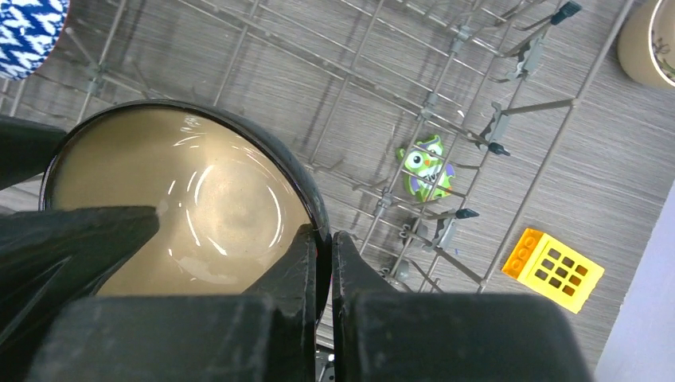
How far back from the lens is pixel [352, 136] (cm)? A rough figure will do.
39cm

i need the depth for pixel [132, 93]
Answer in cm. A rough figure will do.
35cm

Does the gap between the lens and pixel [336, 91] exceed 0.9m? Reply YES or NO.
NO

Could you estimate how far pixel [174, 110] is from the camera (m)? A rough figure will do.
0.13m

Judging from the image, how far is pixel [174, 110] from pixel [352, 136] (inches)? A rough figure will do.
11in

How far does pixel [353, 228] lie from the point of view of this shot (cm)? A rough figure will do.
40cm

